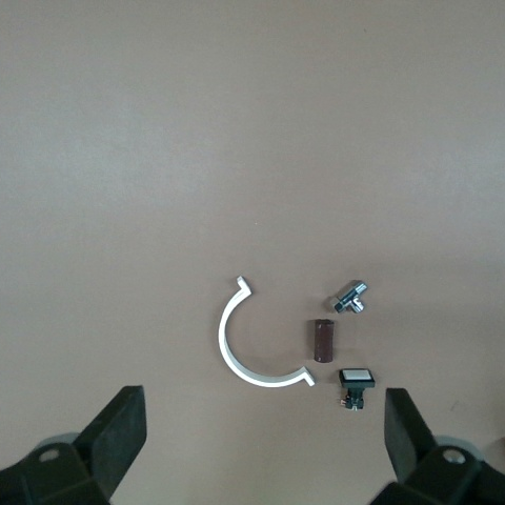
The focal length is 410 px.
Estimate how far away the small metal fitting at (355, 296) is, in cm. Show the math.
Physical size ~ 5.6 cm
Edge pixels: (338, 312), (366, 288)
Size in the image = sqrt((366 - 338)**2 + (312 - 288)**2) = 37 px
Distance from the camera = focal length * physical size / size in the image = 410 * 5.6 / 37 = 62.1 cm
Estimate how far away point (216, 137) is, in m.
0.587
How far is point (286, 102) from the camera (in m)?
0.588
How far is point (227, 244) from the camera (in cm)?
60.8
